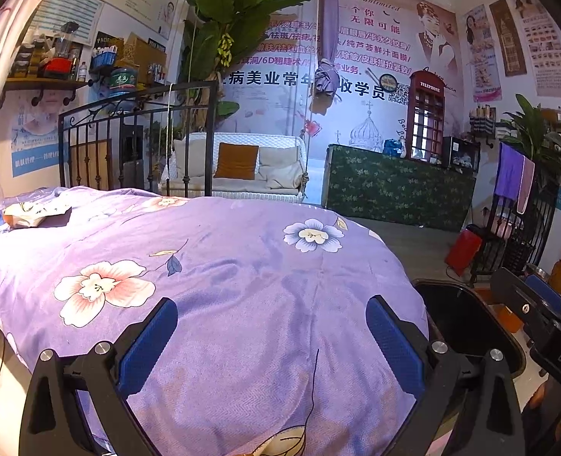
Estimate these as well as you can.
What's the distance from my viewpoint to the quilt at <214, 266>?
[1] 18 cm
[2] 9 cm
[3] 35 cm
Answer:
3
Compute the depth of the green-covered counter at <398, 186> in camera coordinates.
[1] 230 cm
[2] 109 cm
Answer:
1
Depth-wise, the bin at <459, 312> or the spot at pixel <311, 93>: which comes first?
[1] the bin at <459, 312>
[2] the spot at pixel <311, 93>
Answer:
1
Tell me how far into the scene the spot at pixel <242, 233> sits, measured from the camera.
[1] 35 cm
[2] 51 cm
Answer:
2
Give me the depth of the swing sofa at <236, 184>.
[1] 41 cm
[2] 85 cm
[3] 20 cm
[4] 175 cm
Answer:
4
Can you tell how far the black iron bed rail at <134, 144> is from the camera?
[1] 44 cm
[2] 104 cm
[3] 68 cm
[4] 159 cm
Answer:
4
